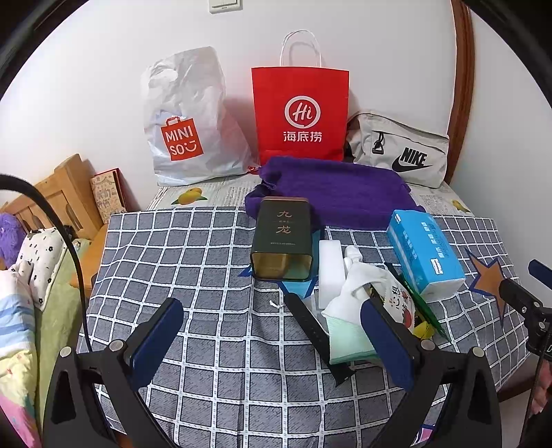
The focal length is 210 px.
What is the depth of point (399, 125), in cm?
44.1
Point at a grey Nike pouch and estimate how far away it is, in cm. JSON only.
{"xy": [400, 152], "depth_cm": 45.5}
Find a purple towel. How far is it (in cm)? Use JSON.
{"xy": [338, 193], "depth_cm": 44.9}
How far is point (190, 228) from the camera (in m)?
0.37
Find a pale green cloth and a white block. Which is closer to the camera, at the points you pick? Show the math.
Pale green cloth: at (348, 339), depth ≈ 20.0 cm
White block: at (329, 269), depth ≈ 24.3 cm
Compare the depths: 20.0 < 24.3
Answer: pale green cloth
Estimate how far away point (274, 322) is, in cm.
25.2
